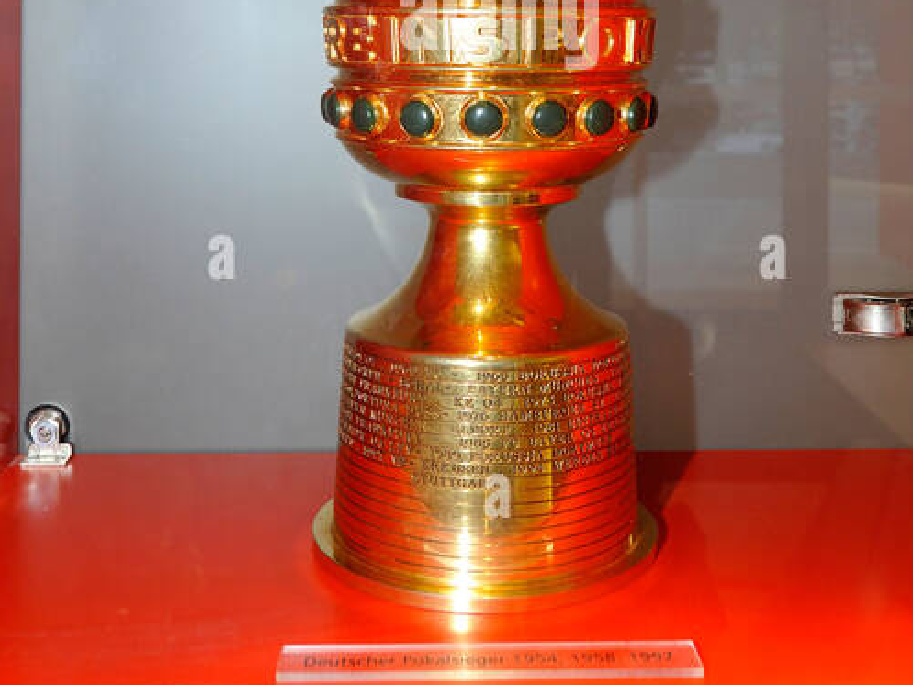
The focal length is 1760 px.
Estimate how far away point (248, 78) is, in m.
1.13
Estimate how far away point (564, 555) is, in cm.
89.3
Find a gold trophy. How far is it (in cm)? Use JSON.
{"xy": [487, 30], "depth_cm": 84.9}
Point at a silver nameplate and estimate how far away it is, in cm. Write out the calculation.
Location: (500, 658)
Opposite edges: (274, 669), (698, 658)
Size in pixels = √((698 - 274)² + (669 - 658)²) = 424 px
Physical size ≈ 19.5 cm
Distance from the camera = focal length · physical size / size in pixels = 1760 · 19.5 / 424 = 80.9 cm
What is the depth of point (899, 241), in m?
1.16
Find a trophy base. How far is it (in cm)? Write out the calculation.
Location: (484, 428)
Opposite edges: (484, 608), (489, 204)
Size in pixels = √((489 - 484)² + (608 - 204)²) = 404 px
Physical size ≈ 20.6 cm
Distance from the camera = focal length · physical size / size in pixels = 1760 · 20.6 / 404 = 89.7 cm
